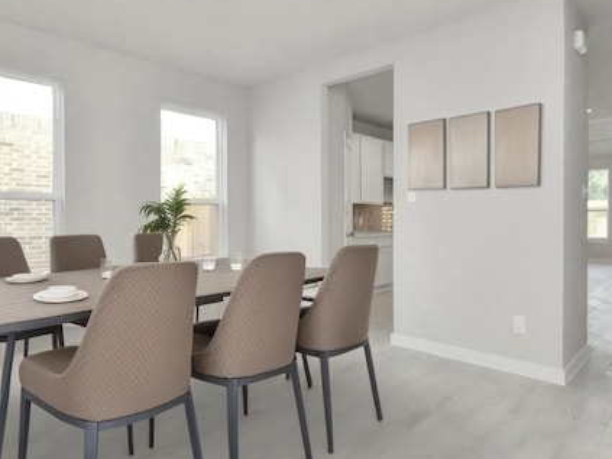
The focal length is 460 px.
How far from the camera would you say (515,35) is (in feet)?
10.4

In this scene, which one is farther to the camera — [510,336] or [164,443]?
[510,336]

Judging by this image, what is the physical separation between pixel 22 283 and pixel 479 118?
312 cm

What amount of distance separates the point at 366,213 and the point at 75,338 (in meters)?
4.28

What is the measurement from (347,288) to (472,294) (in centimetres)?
158

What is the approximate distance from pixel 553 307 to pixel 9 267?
3.51 meters

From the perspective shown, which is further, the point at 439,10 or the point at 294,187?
the point at 294,187

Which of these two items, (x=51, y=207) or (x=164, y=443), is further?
(x=51, y=207)

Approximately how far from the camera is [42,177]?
3803 mm

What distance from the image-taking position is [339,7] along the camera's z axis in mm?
3265

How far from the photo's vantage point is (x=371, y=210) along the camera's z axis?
6952 mm

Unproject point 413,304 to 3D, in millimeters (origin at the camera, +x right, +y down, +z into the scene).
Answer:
(886, 621, 3810)

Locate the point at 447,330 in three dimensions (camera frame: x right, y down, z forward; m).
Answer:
(1.10, 0.79, 3.60)

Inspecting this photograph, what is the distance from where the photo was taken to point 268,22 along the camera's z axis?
11.5 ft

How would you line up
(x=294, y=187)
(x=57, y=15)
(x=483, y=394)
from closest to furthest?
(x=483, y=394)
(x=57, y=15)
(x=294, y=187)

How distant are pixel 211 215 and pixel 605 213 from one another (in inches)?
378

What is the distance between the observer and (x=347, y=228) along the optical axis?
579 centimetres

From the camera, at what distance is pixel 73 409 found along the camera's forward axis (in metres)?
1.46

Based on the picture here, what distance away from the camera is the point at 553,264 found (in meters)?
3.07

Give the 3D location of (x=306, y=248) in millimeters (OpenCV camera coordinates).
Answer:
(-1, 193, 4764)

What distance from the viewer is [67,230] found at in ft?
12.8

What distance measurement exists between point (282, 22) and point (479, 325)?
9.01 feet

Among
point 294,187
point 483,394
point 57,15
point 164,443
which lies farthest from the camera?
point 294,187
